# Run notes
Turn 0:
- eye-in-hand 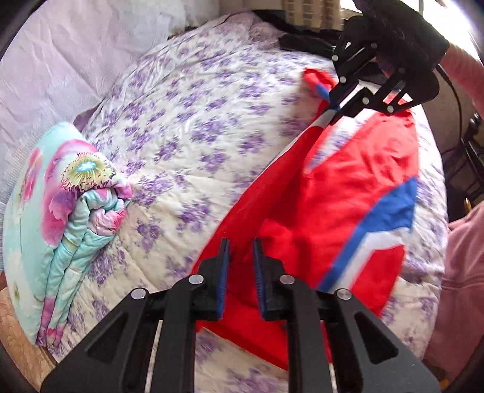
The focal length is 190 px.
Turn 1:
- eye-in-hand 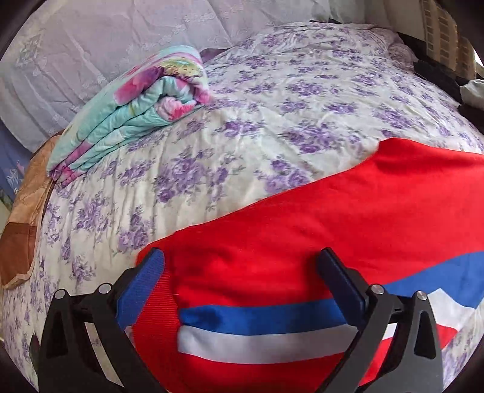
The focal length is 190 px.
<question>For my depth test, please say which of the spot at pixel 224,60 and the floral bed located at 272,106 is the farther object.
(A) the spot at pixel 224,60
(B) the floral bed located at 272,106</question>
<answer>A</answer>
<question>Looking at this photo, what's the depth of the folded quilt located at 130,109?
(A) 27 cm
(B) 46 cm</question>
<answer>A</answer>
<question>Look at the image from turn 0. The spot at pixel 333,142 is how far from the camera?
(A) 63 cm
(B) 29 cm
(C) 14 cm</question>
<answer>B</answer>
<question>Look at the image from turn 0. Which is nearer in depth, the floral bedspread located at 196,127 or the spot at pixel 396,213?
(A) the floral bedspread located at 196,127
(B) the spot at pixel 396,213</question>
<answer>B</answer>
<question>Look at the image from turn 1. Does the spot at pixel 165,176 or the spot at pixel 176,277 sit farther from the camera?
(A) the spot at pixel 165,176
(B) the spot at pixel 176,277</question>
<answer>A</answer>
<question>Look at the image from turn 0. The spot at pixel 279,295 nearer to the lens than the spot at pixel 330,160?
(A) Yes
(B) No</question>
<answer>A</answer>
